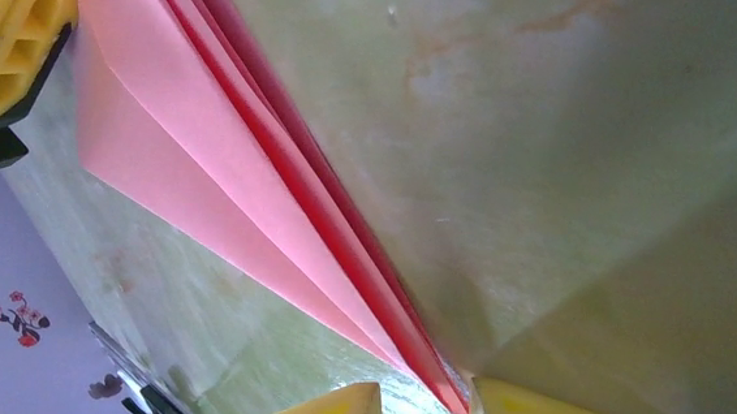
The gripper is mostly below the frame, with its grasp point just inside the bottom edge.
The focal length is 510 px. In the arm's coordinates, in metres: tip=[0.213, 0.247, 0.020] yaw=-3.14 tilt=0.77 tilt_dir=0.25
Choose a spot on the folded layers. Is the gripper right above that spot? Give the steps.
Folded layers: pixel (216, 151)
Going straight down, the gripper lands at: (448, 379)
Error right in the picture: about -0.061 m
Error up in the picture: about 0.030 m
Picture right, in the arm's axes = (cos(yaw), sin(yaw)) = (cos(-3.14), sin(-3.14)) = (-1.000, -0.002)
Picture up, in the arm's axes = (-sin(yaw), cos(yaw)) = (0.002, -1.000)
Move = error right * picture right + error up * picture up = -0.061 * (-1.000, -0.002) + 0.030 * (0.002, -1.000) = (0.061, -0.030) m
Goal = tip + move = (0.213, 0.247) + (0.061, -0.030) = (0.274, 0.217) m
Distance to move = sqrt(0.061^2 + (-0.030)^2) = 0.068 m
Lined up (within 0.02 m)? 0.068 >= 0.02, so no
